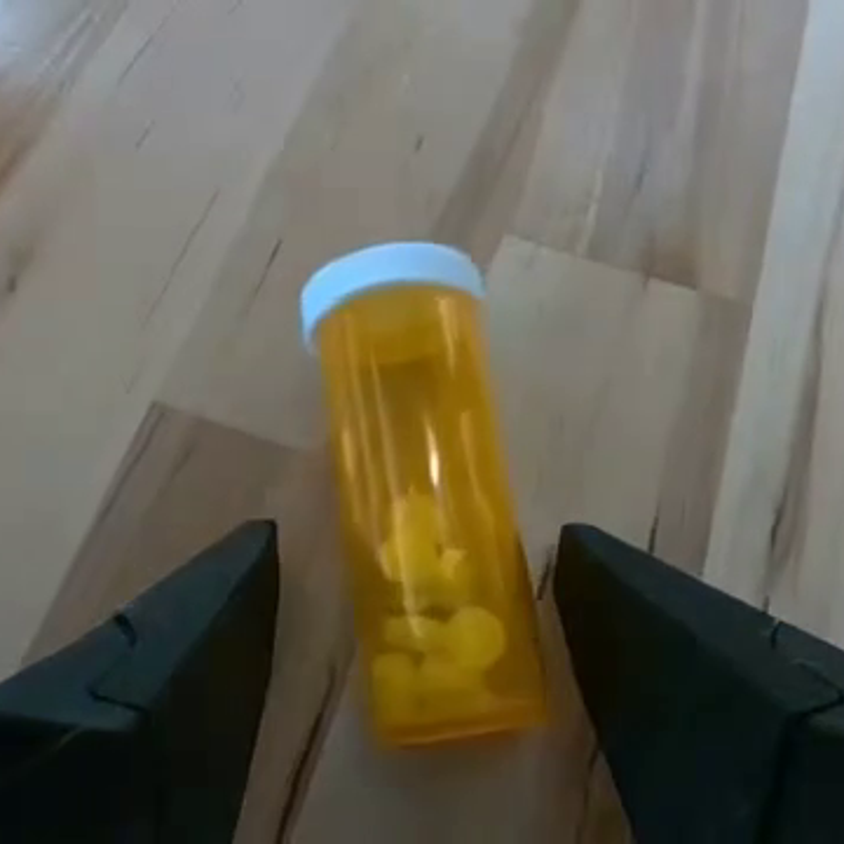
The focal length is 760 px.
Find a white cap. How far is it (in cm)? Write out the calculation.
Pixel: (392, 266)
Endpoints: (301, 307), (470, 258)
Span in the image = √((470 - 301)² + (307 - 258)²) = 176 px
Physical span ≈ 2.5 cm
Distance = focal length · physical span / span in the image = 760 · 2.5 / 176 = 10.8 cm
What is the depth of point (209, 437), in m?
0.118
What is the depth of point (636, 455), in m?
0.117
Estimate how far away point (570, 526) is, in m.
0.105
